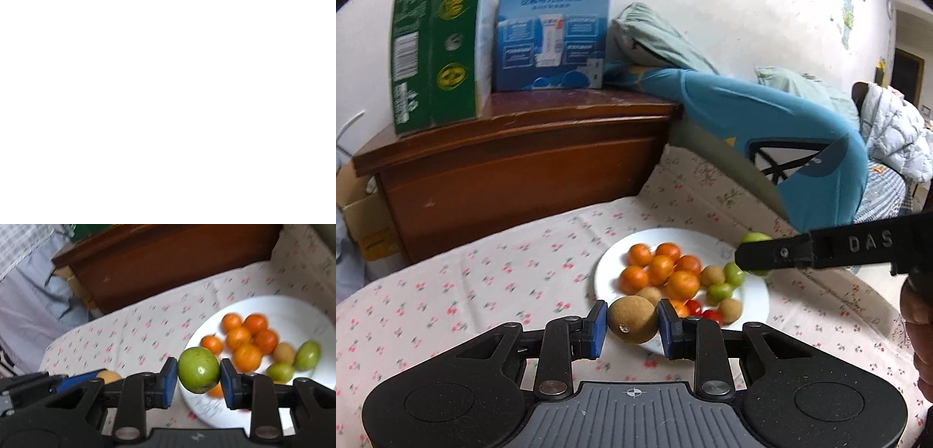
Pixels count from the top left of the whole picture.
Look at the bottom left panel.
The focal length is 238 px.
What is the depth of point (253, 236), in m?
0.406
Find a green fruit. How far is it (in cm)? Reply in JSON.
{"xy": [199, 369], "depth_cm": 13.2}
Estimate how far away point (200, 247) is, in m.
0.427
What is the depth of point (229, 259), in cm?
44.1
